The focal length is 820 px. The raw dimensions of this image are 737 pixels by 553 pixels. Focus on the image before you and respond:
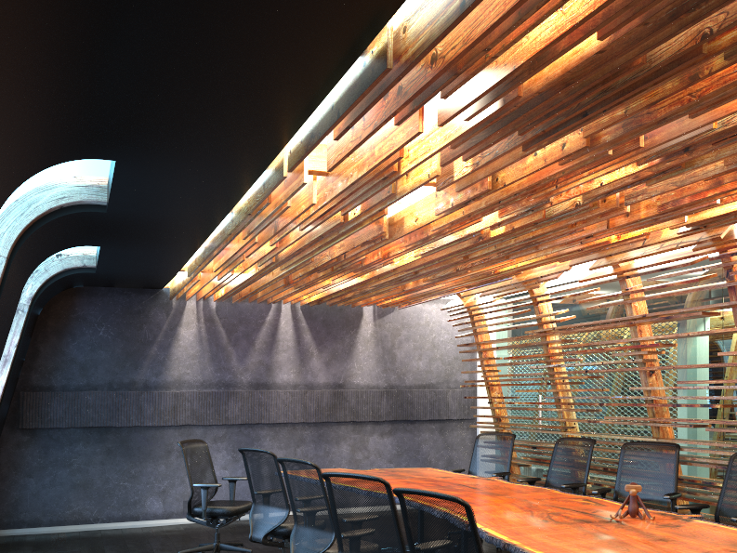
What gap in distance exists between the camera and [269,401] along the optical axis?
455 inches

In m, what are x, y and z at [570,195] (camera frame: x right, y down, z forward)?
(1.35, -0.54, 5.40)

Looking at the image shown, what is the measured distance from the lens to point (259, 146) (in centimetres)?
477

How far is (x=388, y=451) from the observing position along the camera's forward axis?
1206cm

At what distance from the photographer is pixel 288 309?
11.8m

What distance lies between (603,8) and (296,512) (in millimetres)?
4535

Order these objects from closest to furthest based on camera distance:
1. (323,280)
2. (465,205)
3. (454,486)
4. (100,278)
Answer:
(465,205) < (454,486) < (323,280) < (100,278)

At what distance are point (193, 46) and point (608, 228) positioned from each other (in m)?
3.98

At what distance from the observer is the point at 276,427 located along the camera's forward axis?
1156 centimetres

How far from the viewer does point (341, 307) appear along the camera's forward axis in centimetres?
1209

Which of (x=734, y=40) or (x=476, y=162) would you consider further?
(x=476, y=162)

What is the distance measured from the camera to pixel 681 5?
2778 millimetres

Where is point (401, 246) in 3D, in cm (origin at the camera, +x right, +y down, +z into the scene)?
(30, -28, 747)

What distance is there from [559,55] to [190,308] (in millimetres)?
8913

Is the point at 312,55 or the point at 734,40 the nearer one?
the point at 734,40

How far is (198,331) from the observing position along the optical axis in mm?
11370

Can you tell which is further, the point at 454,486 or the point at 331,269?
the point at 331,269

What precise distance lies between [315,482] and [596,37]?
3806mm

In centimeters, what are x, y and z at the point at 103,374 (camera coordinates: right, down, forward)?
(-341, 123, 1090)

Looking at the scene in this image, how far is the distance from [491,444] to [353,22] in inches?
278

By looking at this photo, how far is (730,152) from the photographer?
14.5 ft

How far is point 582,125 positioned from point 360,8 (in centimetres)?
142

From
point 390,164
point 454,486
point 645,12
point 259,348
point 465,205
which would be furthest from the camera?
point 259,348
